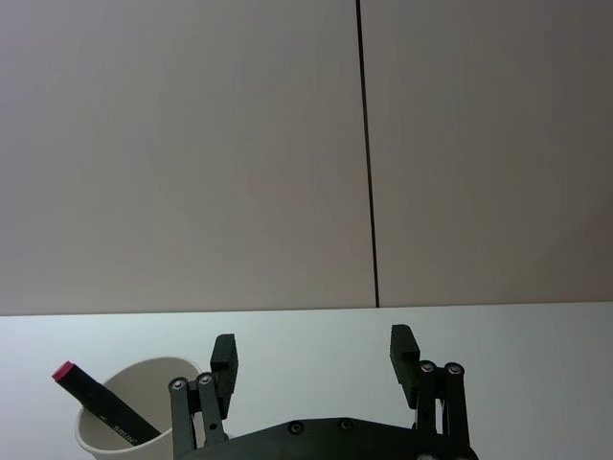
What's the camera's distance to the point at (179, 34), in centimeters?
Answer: 40.7 cm.
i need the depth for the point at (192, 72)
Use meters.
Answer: 0.423 m.
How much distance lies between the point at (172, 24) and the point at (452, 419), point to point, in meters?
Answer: 0.441 m.
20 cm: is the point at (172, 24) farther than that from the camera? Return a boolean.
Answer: True
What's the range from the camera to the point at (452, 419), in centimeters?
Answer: 13.9 cm.
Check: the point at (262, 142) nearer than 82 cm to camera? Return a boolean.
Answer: True
